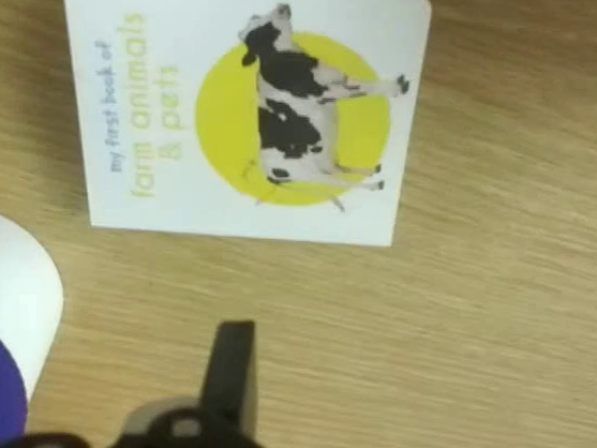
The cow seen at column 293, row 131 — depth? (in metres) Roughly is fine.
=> 0.24 metres
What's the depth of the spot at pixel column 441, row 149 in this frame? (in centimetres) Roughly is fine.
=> 27 centimetres
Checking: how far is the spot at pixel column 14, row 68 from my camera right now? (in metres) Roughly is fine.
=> 0.26 metres
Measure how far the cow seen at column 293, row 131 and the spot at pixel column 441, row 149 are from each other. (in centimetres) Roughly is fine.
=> 6 centimetres
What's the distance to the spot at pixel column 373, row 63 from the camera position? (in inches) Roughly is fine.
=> 9 inches
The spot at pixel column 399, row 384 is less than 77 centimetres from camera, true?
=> yes
